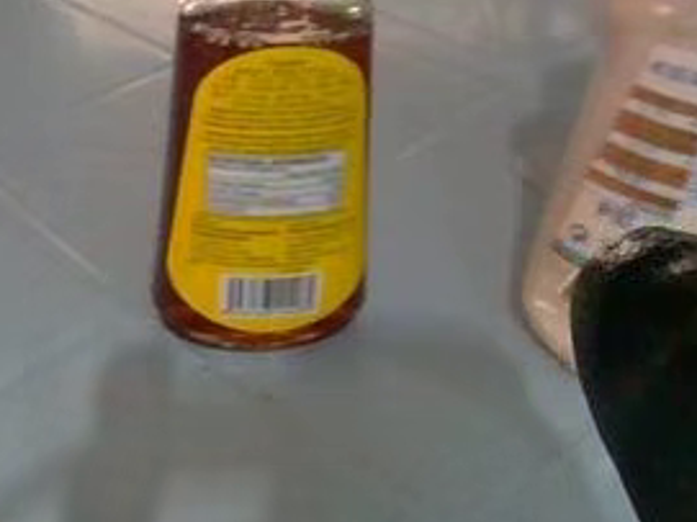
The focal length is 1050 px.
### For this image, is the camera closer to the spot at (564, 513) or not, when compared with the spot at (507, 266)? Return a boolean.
true

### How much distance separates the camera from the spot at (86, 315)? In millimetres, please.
around 283 mm

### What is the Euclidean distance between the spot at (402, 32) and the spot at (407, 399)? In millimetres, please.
around 276 mm

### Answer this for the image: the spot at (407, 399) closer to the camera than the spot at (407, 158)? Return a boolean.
true

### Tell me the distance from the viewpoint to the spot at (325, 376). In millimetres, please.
around 270 mm

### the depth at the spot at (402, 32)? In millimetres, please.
around 502 mm

